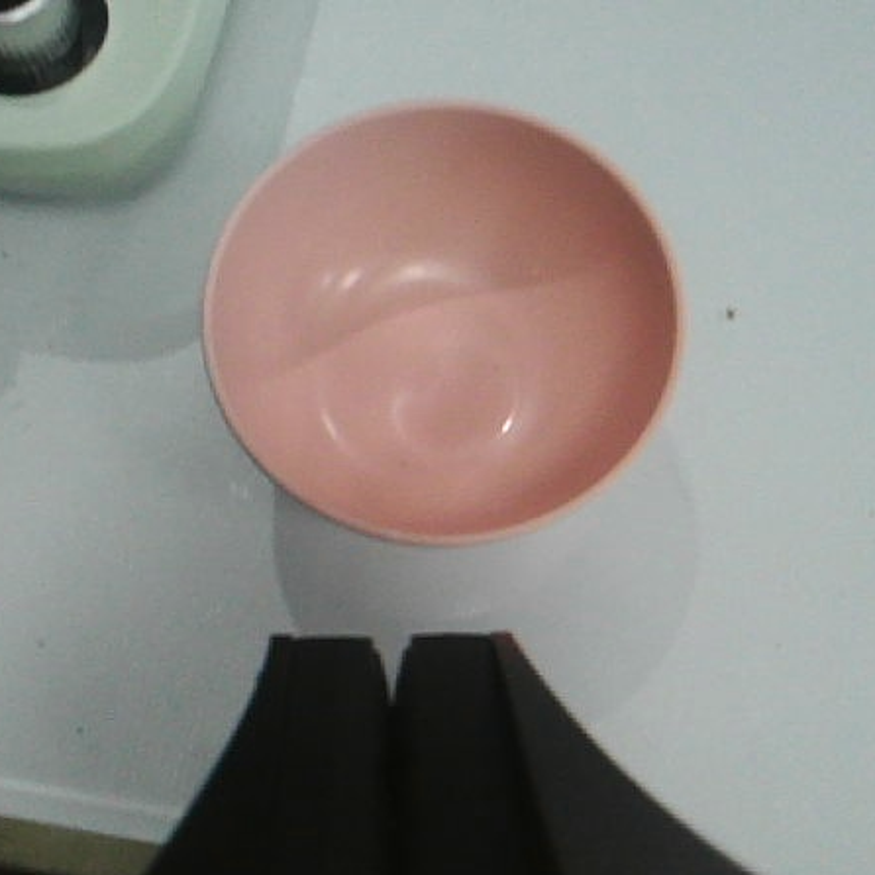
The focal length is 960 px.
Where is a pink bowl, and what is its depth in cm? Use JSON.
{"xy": [444, 324], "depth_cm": 32.0}
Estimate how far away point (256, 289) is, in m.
0.276
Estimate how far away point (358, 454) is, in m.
0.296
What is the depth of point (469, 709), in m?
0.096
